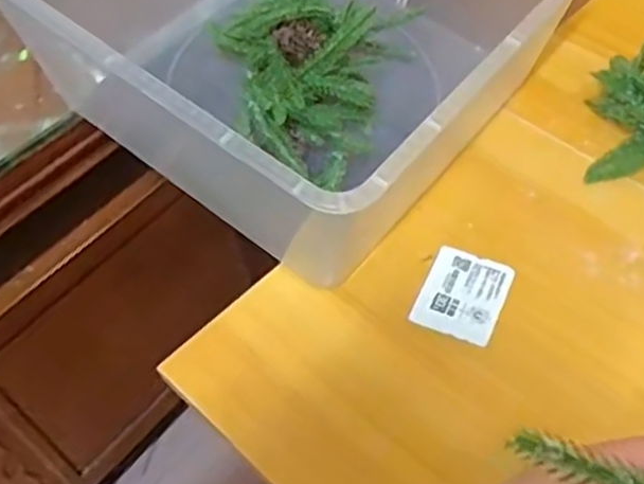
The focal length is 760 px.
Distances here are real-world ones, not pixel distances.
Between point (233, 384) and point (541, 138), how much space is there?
0.271 meters

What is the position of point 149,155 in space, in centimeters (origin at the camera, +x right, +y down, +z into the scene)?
(-14.5, -7.5, 66.8)

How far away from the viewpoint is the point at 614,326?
1.446ft

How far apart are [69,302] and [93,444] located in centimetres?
20.3

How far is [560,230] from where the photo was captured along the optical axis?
48.4cm

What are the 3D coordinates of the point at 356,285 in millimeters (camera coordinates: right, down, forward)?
(22, 26, 475)

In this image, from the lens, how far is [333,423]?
0.440 m

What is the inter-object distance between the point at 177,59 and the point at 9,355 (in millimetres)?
290

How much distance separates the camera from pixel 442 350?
0.448 meters

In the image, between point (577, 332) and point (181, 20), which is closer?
point (577, 332)

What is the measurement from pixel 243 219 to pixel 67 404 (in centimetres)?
24.0

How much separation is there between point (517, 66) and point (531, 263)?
0.163 metres

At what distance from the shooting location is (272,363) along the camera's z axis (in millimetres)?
445

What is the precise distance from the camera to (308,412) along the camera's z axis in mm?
441

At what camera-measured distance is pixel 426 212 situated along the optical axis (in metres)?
0.502

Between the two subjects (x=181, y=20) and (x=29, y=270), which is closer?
(x=181, y=20)

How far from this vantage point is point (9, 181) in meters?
0.549

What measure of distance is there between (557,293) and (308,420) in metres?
0.165

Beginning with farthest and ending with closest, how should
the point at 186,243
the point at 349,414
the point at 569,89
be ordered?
the point at 186,243
the point at 569,89
the point at 349,414

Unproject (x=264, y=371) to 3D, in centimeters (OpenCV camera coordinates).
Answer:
(-3.1, 7.2, 44.3)

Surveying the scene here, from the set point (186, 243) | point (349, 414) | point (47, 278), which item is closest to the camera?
point (349, 414)

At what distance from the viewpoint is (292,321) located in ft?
1.490

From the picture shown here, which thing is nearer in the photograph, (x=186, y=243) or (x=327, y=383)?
(x=327, y=383)
